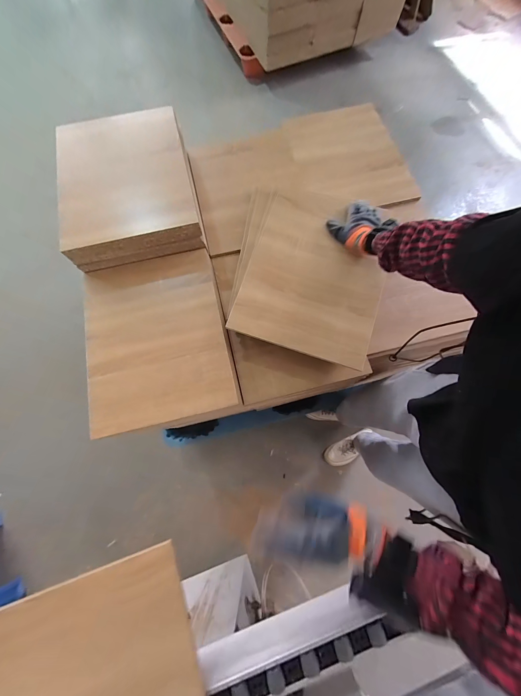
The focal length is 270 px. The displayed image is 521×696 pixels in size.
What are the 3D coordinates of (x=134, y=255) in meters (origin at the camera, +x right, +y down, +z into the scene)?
(-0.321, -0.236, 0.685)

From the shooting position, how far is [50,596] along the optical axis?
1.212ft

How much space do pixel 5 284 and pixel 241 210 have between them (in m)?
1.404

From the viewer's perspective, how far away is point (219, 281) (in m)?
0.746

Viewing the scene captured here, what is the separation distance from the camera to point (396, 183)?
81.1 cm

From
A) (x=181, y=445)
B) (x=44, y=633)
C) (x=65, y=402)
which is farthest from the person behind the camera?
(x=65, y=402)

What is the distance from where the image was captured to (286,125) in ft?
3.020

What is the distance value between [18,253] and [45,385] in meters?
0.692

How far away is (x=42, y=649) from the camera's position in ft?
1.147

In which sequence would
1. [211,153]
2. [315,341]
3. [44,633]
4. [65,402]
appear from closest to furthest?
[44,633], [315,341], [211,153], [65,402]

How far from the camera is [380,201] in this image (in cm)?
84.6

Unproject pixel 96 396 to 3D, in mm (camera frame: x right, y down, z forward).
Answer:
(-372, 109, 610)

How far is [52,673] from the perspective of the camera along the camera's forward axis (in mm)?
349

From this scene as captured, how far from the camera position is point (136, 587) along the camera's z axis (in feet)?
1.234

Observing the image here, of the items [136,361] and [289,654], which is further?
[136,361]

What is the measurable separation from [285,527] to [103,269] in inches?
27.92

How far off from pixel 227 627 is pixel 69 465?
3.745 ft

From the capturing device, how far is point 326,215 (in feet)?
2.302

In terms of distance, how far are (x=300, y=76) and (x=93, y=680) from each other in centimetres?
283.3

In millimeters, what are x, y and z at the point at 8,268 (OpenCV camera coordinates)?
(-1303, -411, 1391)

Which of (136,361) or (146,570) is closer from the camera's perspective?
(146,570)

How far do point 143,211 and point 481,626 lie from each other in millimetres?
926

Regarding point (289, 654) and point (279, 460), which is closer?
point (289, 654)
